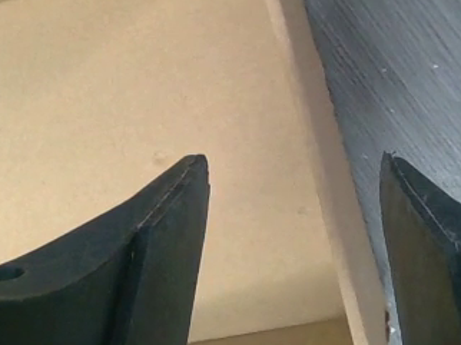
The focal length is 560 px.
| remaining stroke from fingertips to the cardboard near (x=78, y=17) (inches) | 4.2 |
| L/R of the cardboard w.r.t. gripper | left |
